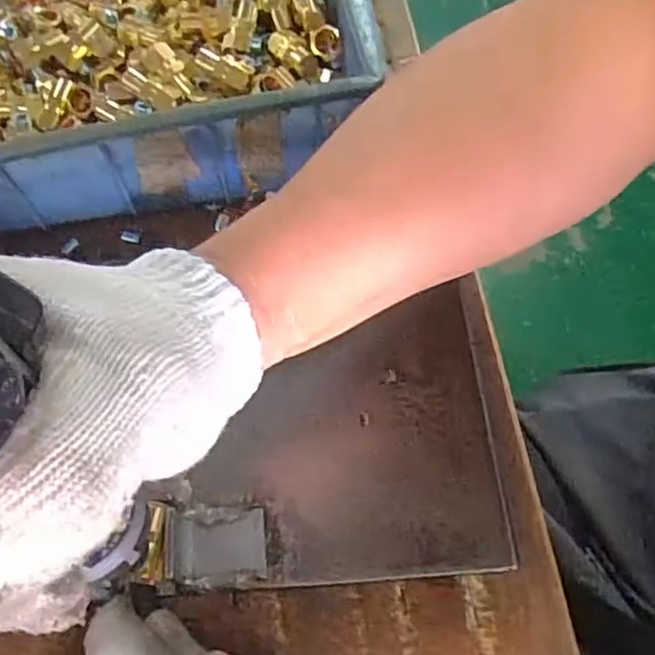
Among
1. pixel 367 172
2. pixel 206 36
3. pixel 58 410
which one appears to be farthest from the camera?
pixel 206 36

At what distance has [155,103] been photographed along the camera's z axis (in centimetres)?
35.1

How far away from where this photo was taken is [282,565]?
0.282 meters

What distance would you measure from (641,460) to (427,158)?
0.993 feet

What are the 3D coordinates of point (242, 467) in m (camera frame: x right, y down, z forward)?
(-0.039, 0.064, 0.302)

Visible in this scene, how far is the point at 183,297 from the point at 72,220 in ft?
0.755

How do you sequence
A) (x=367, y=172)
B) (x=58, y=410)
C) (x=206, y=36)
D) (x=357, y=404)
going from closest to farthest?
(x=58, y=410)
(x=367, y=172)
(x=357, y=404)
(x=206, y=36)

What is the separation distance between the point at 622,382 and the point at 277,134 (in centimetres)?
32.8

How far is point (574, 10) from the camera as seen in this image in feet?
0.848

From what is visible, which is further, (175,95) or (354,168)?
(175,95)

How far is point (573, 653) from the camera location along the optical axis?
0.281 m

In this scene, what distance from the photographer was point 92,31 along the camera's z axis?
15.03 inches

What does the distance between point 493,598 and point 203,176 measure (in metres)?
0.259

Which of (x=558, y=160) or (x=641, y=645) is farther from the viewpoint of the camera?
(x=641, y=645)

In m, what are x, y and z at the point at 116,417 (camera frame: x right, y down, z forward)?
(-0.044, 0.019, 0.135)

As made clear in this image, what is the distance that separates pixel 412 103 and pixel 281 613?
0.719 ft

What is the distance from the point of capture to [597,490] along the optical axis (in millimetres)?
450

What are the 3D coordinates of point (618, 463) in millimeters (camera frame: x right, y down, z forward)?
(193, 90, 456)

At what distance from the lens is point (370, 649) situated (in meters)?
0.280

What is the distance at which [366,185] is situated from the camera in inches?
9.55

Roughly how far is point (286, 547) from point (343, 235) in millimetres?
141

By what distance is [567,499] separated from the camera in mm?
449
